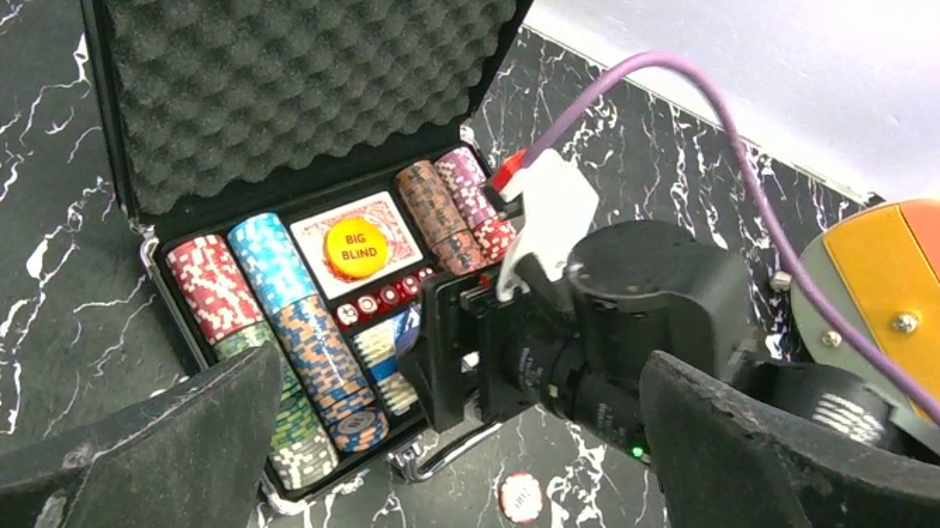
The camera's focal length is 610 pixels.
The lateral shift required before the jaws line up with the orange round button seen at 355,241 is 3.3 inches to the left.
